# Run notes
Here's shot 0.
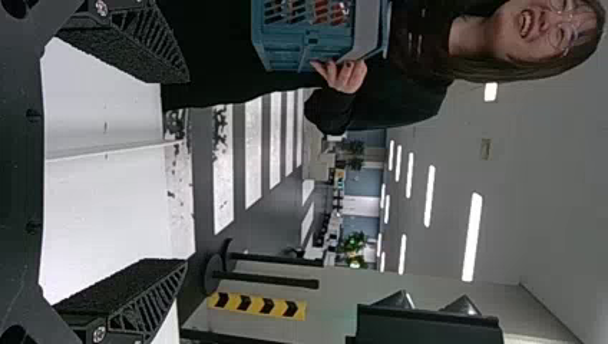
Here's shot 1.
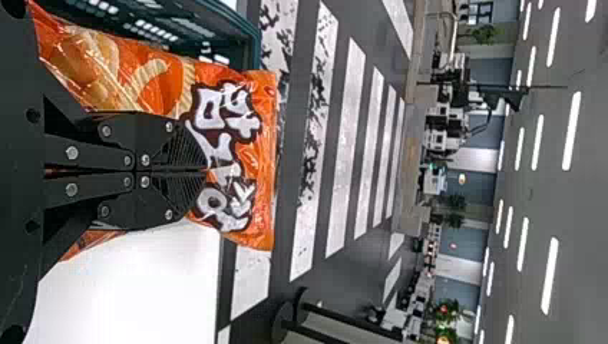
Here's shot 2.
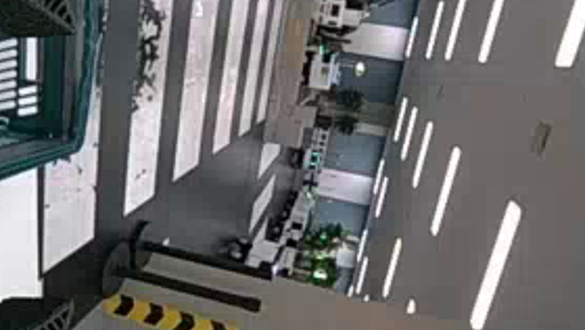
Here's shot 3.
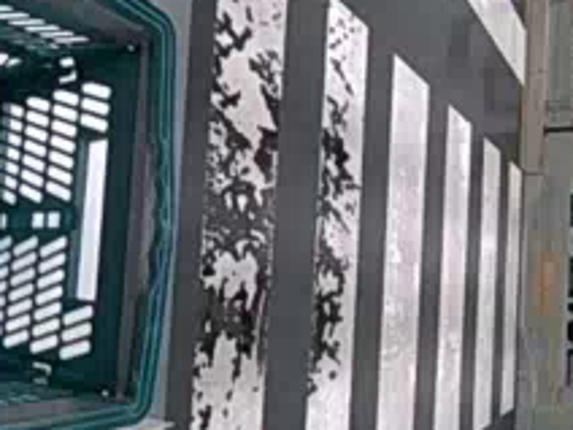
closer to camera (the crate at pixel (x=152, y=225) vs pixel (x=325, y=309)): the crate at pixel (x=152, y=225)
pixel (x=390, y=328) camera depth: 10.2 feet
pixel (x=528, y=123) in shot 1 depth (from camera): 27.2 feet
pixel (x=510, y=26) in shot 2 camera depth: 17.4 feet
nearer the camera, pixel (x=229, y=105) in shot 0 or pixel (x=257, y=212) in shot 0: pixel (x=229, y=105) in shot 0
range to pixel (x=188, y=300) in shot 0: 7.3 feet
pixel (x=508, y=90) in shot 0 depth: 10.9 feet
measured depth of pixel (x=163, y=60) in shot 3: 1.0 feet
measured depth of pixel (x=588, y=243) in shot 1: 12.9 feet
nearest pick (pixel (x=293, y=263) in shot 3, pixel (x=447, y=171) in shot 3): pixel (x=293, y=263) in shot 3
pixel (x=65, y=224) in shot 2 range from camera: 6.5 feet
